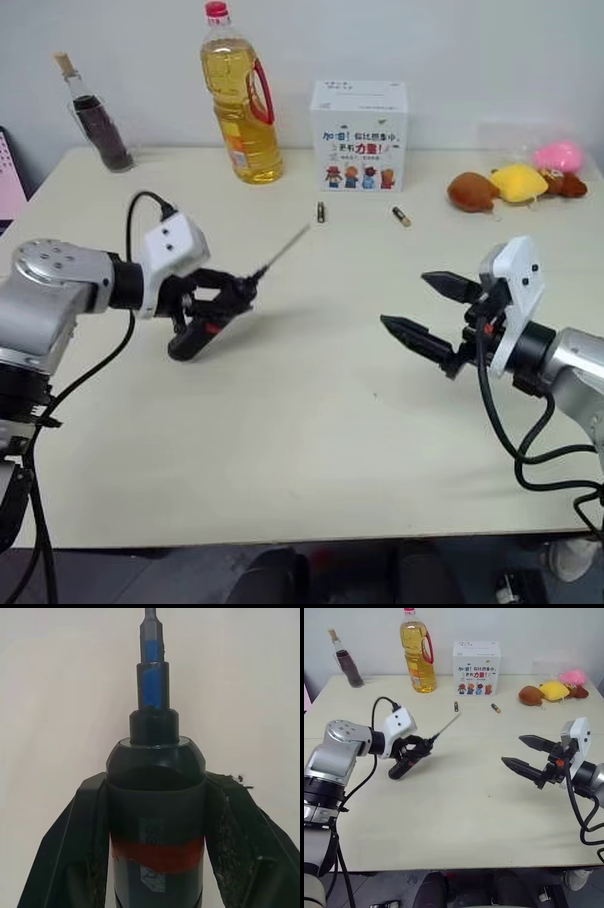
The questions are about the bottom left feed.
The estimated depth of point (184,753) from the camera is 8 cm.
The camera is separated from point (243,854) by 6 cm.
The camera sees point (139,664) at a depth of 8 cm.
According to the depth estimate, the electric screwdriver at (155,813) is 8 cm from the camera.
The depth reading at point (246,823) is 7 cm.
